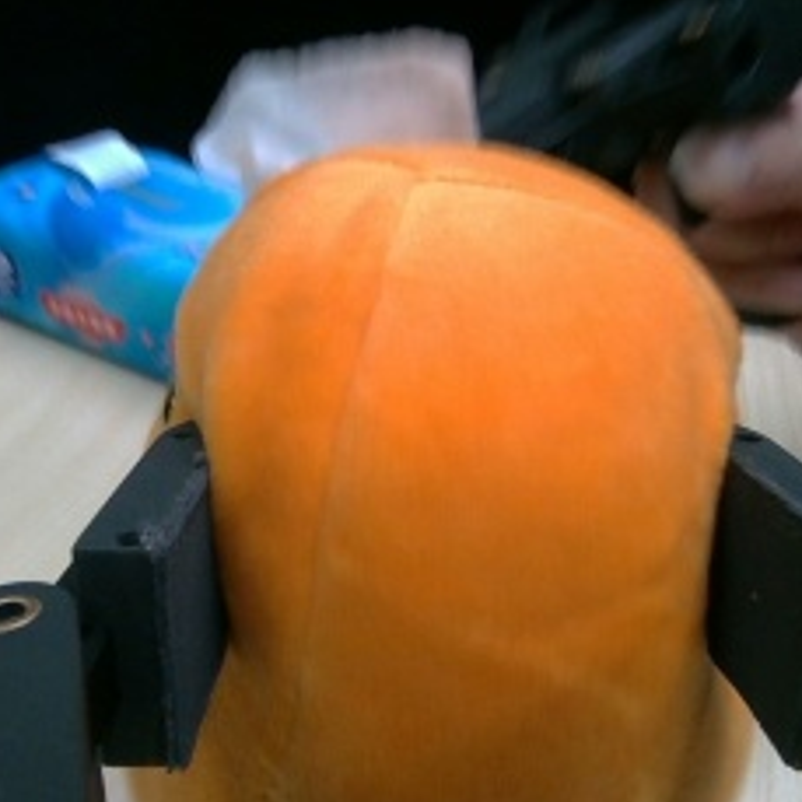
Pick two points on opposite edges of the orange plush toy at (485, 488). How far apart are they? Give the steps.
True size ≈ 5.3 cm
Edge pixels: (215, 488), (716, 488)
Size in the image = 716 - 215 = 501 px
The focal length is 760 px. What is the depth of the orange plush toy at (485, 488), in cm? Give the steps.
Distance = focal length · true size / size in the image = 760 · 5.3 / 501 = 8.0 cm
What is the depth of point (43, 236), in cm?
36.6
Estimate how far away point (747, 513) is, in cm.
8.0
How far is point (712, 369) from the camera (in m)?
0.083
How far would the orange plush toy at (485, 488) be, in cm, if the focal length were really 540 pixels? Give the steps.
Distance = focal length · true size / size in the image = 540 · 5.3 / 501 = 5.7 cm
